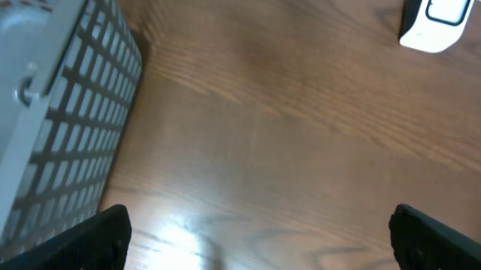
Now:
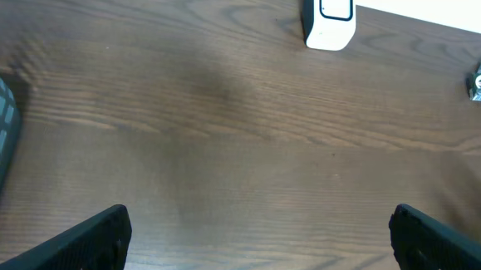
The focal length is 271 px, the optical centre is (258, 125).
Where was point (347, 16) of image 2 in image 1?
[456, 20]
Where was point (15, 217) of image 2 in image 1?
[133, 147]
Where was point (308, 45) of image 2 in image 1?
[401, 42]
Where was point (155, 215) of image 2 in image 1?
[227, 172]
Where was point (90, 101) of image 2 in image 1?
[192, 66]
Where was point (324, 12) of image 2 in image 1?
[430, 13]
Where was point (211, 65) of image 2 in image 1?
[298, 48]
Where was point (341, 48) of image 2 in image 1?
[438, 51]
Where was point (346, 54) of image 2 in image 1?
[441, 58]
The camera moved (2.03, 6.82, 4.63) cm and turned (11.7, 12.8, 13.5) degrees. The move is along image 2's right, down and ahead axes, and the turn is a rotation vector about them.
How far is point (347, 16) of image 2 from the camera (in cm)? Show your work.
In image 1: (456, 20)
Lens distortion: small
With the camera's turn undone = (456, 20) rotated by (-11.7, -12.8, -13.5) degrees = (349, 58)
Parallax in y = 58 − 16 = 42 px
Pixels from centre = 58 − 125 = -67 px
Depth = (focal length × move down − pixels from centre × move ahead) ÷ parallax = (271 × 6.82 − (-67) × 4.63) ÷ 42 = (1848.22 − (-310.21)) ÷ 42 = 2158.43 ÷ 42 = 51.4 cm
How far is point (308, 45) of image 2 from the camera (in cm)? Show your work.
In image 1: (401, 42)
Lens distortion: small
With the camera's turn undone = (401, 42) rotated by (-11.7, -12.8, -13.5) degrees = (313, 83)
Parallax in y = 83 − 45 = 38 px
Pixels from centre = 83 − 125 = -42 px
Depth = (focal length × move down − pixels from centre × move ahead) ÷ parallax = (271 × 6.82 − (-42) × 4.63) ÷ 38 = (1848.22 − (-194.46)) ÷ 38 = 2042.68 ÷ 38 = 53.8 cm
